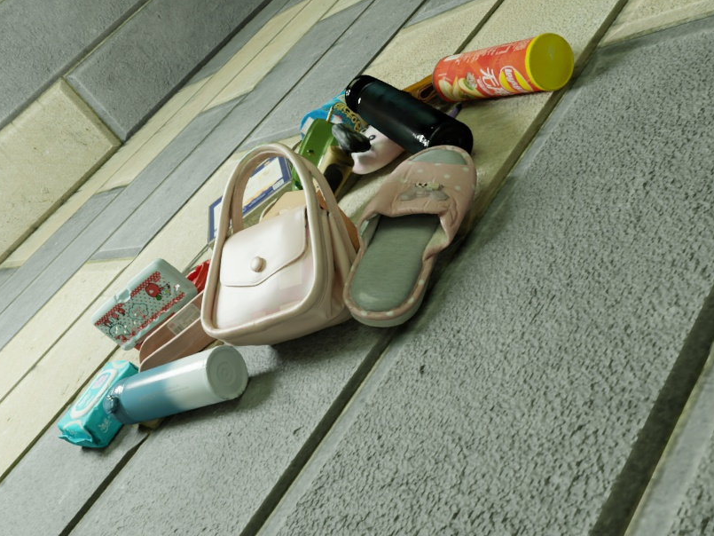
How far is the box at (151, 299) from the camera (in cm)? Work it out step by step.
Opposite edges: (107, 337), (181, 272)
True size parallel to the image plane: about 14.7 cm
Apparent size = sqrt((181 - 107)^2 + (337 - 272)^2) = 98 px
Focal length: about 810 px
Distance from the camera = focal length * true size / apparent size = 810 * 14.7 / 98 = 121.5 cm
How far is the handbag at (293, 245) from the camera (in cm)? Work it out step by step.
Opposite edges: (275, 143), (275, 344)
True size parallel to the image plane: about 23.5 cm
Apparent size = 344 - 143 = 201 px
Distance from the camera = focal length * true size / apparent size = 810 * 23.5 / 201 = 94.7 cm
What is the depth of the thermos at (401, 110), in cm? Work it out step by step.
Opposite edges: (347, 86), (471, 152)
True size parallel to the image plane: about 19.2 cm
Apparent size = sqrt((471 - 347)^2 + (152 - 86)^2) = 140 px
Distance from the camera = focal length * true size / apparent size = 810 * 19.2 / 140 = 111.1 cm
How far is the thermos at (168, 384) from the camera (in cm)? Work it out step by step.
Opposite edges: (107, 411), (246, 366)
True size parallel to the image plane: about 18.0 cm
Apparent size = sqrt((246 - 107)^2 + (411 - 366)^2) = 146 px
Distance from the camera = focal length * true size / apparent size = 810 * 18.0 / 146 = 99.9 cm
